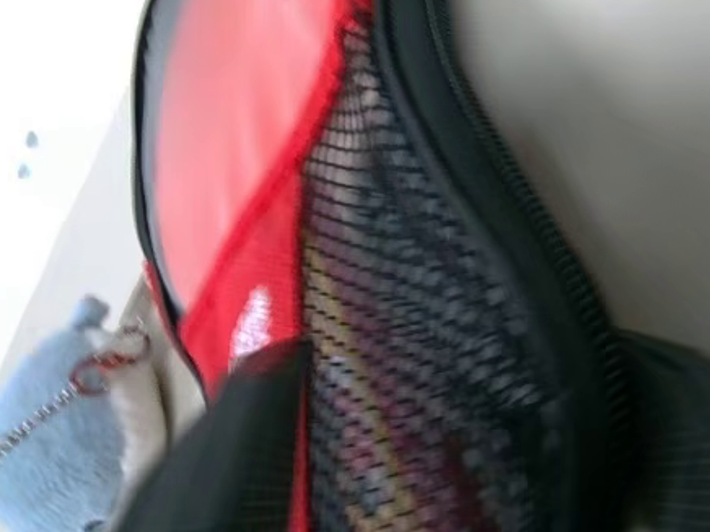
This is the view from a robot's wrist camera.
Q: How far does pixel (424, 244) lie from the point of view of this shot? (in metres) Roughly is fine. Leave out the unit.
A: 0.11
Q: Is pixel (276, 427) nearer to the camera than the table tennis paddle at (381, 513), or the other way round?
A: pixel (276, 427)
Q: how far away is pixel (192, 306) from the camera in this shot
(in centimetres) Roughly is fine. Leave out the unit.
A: 20
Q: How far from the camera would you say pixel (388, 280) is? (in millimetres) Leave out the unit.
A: 115
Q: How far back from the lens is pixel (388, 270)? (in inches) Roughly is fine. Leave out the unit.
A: 5
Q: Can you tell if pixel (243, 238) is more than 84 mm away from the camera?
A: yes
